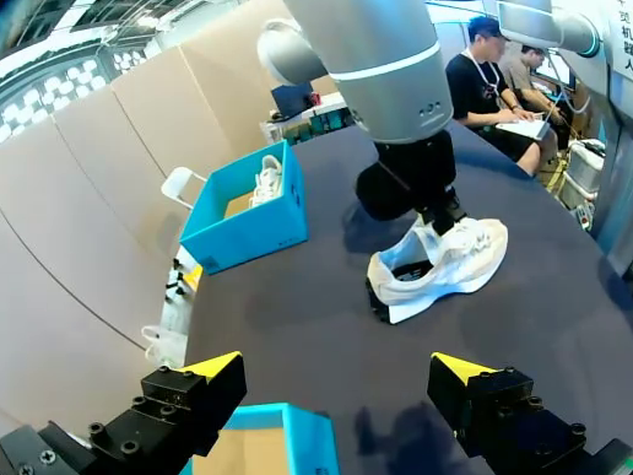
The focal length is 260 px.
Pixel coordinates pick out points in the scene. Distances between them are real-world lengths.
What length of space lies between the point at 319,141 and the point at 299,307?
31.48 inches

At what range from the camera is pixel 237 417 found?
273 millimetres

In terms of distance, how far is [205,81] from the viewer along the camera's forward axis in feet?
7.228

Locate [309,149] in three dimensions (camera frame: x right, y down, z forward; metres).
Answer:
(-0.032, -0.371, 1.046)

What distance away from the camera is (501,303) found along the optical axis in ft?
1.146

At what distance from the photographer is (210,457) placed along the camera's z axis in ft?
1.024

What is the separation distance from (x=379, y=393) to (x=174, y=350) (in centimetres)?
152.8

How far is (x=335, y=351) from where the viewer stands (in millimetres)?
407

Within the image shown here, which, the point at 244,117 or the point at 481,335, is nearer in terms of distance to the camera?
the point at 481,335

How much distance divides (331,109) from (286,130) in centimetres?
55.7

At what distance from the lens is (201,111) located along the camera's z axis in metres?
2.362

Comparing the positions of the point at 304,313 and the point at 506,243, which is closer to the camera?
the point at 506,243

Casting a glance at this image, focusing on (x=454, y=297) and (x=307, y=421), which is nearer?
(x=307, y=421)

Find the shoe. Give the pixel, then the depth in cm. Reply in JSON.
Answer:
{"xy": [438, 273], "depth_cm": 35.2}

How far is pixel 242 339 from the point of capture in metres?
0.492

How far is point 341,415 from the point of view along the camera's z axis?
0.324 meters

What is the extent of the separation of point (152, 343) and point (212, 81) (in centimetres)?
244.0

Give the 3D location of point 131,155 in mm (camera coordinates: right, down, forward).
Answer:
(-1696, -783, 1848)
